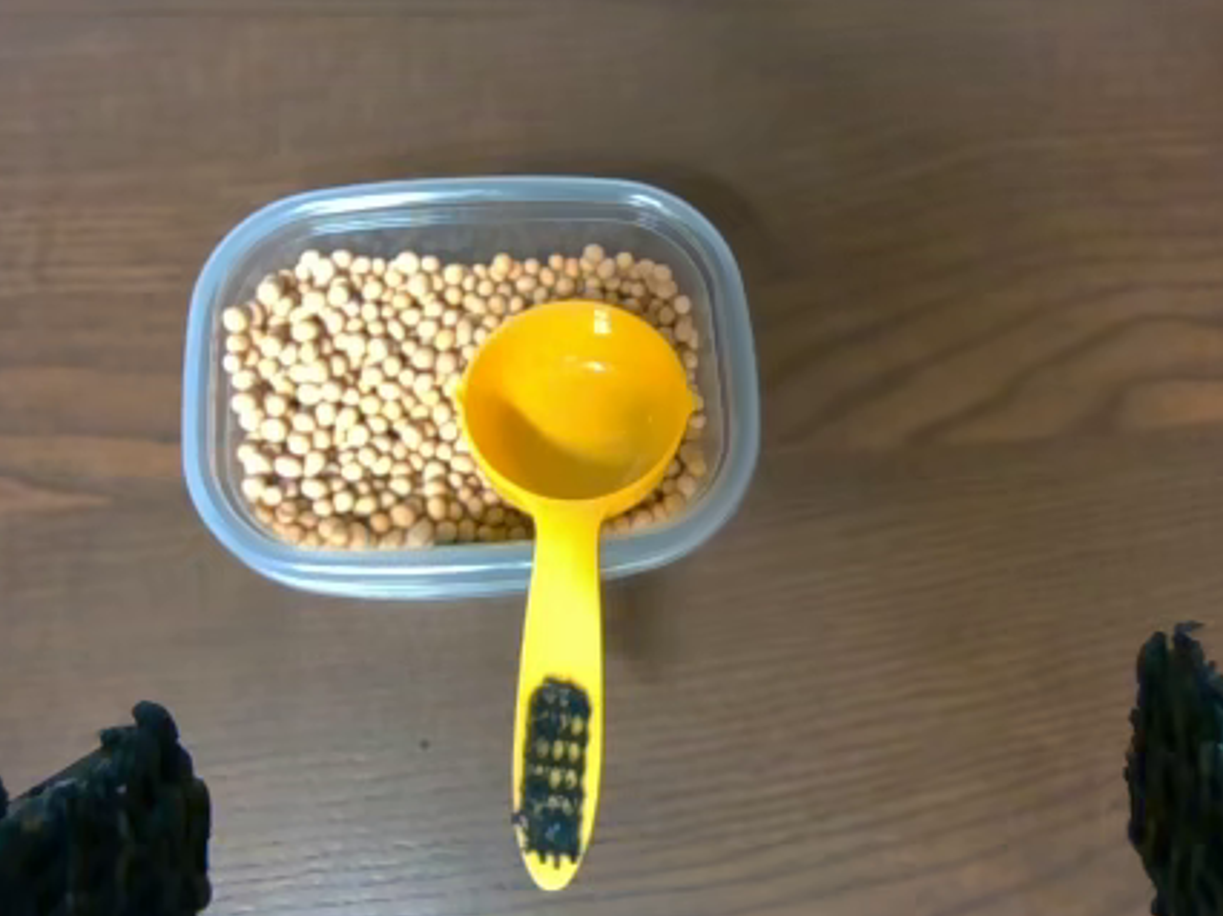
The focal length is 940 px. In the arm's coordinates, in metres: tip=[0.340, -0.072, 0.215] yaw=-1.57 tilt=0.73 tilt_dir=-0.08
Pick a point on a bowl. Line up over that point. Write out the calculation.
Bowl: at (478, 216)
Spot straight below the gripper: (587, 749)
Error right in the picture ~ -0.037 m
Error up in the picture ~ 0.153 m
Picture right, in the arm's axes = (cos(yaw), sin(yaw)) = (cos(-1.57), sin(-1.57)) = (0.001, -1.000)
Picture up, in the arm's axes = (-sin(yaw), cos(yaw)) = (1.000, 0.001)
Move = error right * picture right + error up * picture up = -0.037 * (0.001, -1.000) + 0.153 * (1.000, 0.001) = (0.153, 0.037) m
New position = tip + move = (0.340, -0.072) + (0.153, 0.037) = (0.493, -0.035) m
Length of the move = sqrt(0.153**2 + 0.037**2) = 0.157 m
Lined up before moving (within 0.02 m)? 0.157 >= 0.02, so no
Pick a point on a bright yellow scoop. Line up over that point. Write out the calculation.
Bright yellow scoop: at (572, 397)
Spot straight below the gripper: (587, 749)
Error right in the picture ~ -0.006 m
Error up in the picture ~ 0.099 m
Picture right, in the arm's axes = (cos(yaw), sin(yaw)) = (cos(-1.57), sin(-1.57)) = (0.001, -1.000)
Picture up, in the arm's axes = (-sin(yaw), cos(yaw)) = (1.000, 0.001)
Move = error right * picture right + error up * picture up = -0.006 * (0.001, -1.000) + 0.099 * (1.000, 0.001) = (0.099, 0.006) m
New position = tip + move = (0.340, -0.072) + (0.099, 0.006) = (0.439, -0.066) m
Length of the move = sqrt(0.099**2 + 0.006**2) = 0.099 m
Lined up before moving (within 0.02 m)? 0.099 >= 0.02, so no
